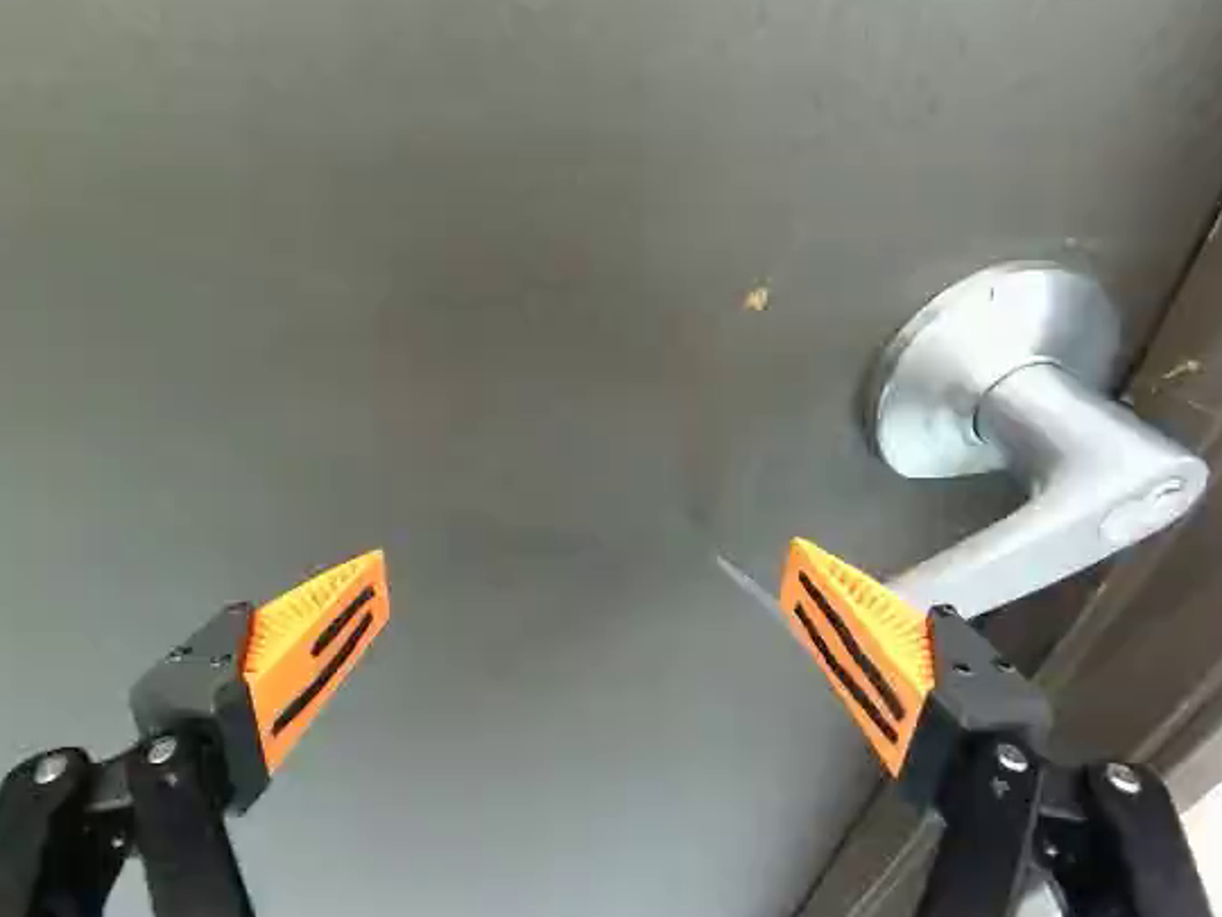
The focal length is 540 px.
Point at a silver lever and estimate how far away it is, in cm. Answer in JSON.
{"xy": [994, 379], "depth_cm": 18.1}
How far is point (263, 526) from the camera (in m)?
0.21
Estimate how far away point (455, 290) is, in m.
0.17
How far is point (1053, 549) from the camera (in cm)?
14.8
